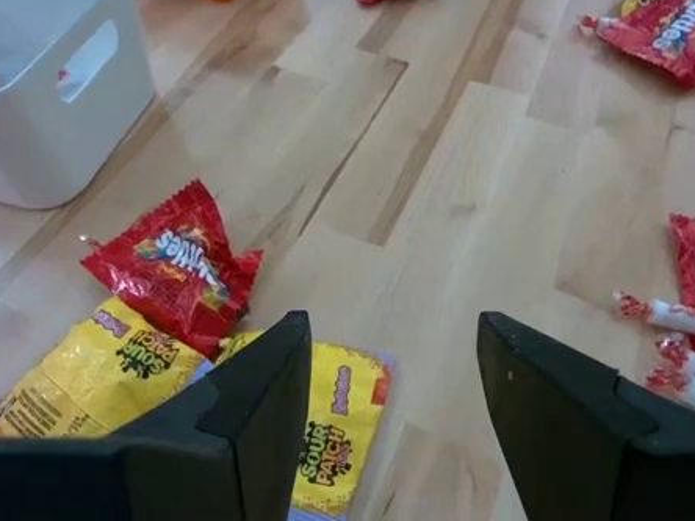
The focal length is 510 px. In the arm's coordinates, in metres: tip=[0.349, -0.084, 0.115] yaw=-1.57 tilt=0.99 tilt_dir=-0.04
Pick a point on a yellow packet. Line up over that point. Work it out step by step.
Yellow packet: pixel (331, 426)
Going straight down, the gripper lands at: (360, 464)
Error right in the image ≈ -0.012 m
Error up in the image ≈ 0.014 m
Image right, in the arm's axes = (cos(yaw), sin(yaw)) = (cos(-1.57), sin(-1.57)) = (0.001, -1.000)
Image up, in the arm's axes = (-sin(yaw), cos(yaw)) = (1.000, 0.001)
Move = error right × image right + error up × image up = -0.012 × (0.001, -1.000) + 0.014 × (1.000, 0.001) = (0.014, 0.012) m
New position = tip + move = (0.349, -0.084) + (0.014, 0.012) = (0.363, -0.072) m
Length of the move = √(0.014² + 0.012²) = 0.018 m
Lined up before moving (within 0.02 m)? 0.018 < 0.02, so yes
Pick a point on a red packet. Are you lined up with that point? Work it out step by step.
Red packet: pixel (176, 263)
Going straight down, the gripper lands at: (360, 464)
Error right in the image ≈ -0.088 m
Error up in the image ≈ 0.087 m
Image right, in the arm's axes = (cos(yaw), sin(yaw)) = (cos(-1.57), sin(-1.57)) = (0.001, -1.000)
Image up, in the arm's axes = (-sin(yaw), cos(yaw)) = (1.000, 0.001)
Move = error right × image right + error up × image up = -0.088 × (0.001, -1.000) + 0.087 × (1.000, 0.001) = (0.087, 0.088) m
New position = tip + move = (0.349, -0.084) + (0.087, 0.088) = (0.436, 0.004) m
Length of the move = √(0.087² + 0.088²) = 0.124 m
Lined up (within 0.02 m)? 0.124 ≥ 0.02, so no
